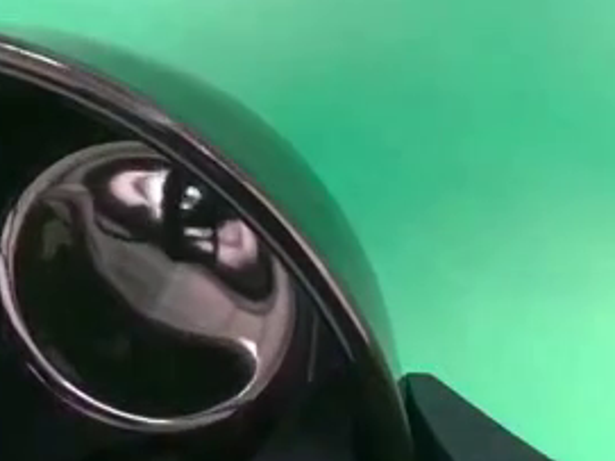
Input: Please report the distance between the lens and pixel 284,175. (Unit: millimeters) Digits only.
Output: 90
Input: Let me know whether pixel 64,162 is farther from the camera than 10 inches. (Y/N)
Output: N
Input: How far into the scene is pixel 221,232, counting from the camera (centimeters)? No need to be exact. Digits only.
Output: 15
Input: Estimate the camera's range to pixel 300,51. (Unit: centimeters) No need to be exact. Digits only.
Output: 21
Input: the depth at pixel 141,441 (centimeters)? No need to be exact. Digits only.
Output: 15
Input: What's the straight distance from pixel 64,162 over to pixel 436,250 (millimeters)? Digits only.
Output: 105
